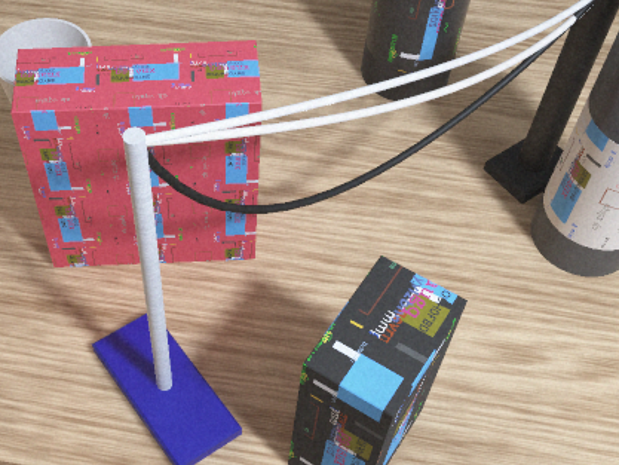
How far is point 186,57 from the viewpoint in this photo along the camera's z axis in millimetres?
667

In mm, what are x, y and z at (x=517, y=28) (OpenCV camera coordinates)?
(213, -210, 997)

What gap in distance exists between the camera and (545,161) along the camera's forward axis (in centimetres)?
85.1

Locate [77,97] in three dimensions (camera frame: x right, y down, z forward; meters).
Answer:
(-0.162, -0.095, 0.637)

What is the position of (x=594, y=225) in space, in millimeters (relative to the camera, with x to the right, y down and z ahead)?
(225, -5, 762)

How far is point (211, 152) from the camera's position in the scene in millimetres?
681

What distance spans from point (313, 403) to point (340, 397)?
0.106 ft

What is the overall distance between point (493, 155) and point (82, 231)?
1.291ft

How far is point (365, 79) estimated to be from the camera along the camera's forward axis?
3.062ft

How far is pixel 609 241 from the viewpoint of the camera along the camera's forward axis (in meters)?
0.774

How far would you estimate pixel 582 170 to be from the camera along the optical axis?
0.736m

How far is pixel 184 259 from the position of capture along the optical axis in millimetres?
789

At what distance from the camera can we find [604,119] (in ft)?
2.278

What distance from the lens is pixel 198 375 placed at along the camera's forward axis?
2.339ft
